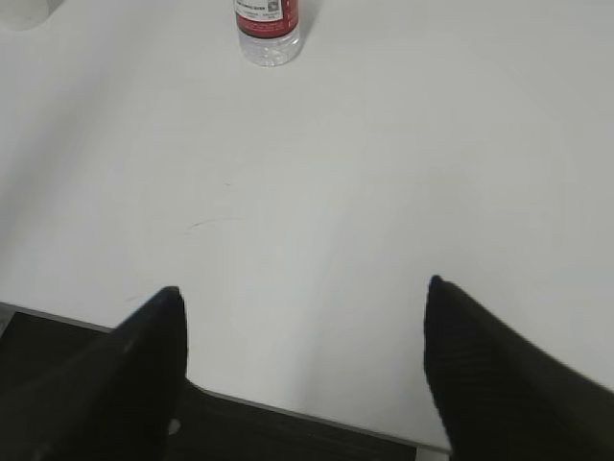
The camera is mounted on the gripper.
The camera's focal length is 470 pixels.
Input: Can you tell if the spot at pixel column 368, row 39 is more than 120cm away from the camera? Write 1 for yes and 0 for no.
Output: 0
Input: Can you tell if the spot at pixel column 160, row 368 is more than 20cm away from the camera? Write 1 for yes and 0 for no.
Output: 0
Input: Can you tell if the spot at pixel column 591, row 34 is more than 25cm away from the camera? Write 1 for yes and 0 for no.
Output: 1
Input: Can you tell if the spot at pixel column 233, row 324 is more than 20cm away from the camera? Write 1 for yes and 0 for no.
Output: 1
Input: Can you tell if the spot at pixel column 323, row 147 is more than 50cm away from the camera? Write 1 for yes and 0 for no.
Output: 0
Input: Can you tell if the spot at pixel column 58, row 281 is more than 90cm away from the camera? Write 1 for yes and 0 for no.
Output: 0
